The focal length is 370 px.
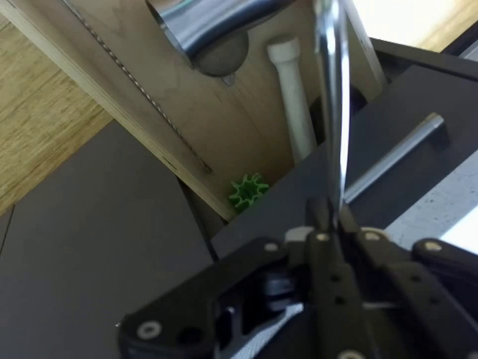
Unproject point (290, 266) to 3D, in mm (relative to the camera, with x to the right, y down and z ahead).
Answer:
(17, 29, 121)

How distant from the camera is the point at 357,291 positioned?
9.1 cm

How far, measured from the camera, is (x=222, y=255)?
39.7 cm

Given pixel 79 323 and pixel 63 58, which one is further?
pixel 79 323

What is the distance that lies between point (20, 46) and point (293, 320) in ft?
3.043

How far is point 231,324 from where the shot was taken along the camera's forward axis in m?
0.103

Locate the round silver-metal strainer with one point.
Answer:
(339, 109)

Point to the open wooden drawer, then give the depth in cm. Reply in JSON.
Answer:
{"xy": [229, 130], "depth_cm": 48.3}

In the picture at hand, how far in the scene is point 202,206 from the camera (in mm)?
481

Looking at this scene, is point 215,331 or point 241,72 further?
point 241,72

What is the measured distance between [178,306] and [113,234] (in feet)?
1.636

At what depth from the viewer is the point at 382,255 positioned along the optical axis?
0.113 metres

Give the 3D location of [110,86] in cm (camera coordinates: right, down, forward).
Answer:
(-13.3, -9.6, 38.8)

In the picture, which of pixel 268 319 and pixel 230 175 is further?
pixel 230 175

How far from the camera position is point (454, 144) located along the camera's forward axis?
1.032ft

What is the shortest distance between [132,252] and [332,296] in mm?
443

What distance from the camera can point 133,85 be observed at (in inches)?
16.74

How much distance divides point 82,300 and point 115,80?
0.952 ft

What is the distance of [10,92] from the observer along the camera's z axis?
0.849m
